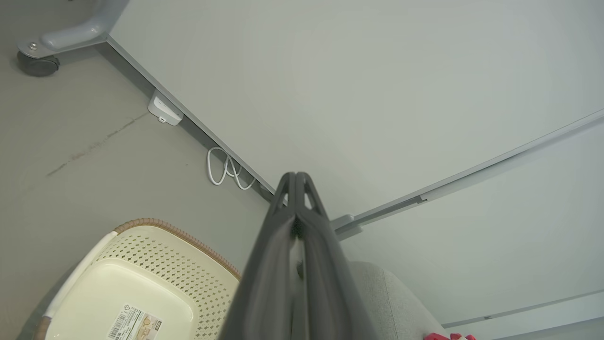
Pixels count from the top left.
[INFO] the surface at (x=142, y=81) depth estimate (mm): 689
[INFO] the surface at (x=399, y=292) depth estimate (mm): 594
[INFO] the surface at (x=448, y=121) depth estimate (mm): 644
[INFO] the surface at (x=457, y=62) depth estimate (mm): 552
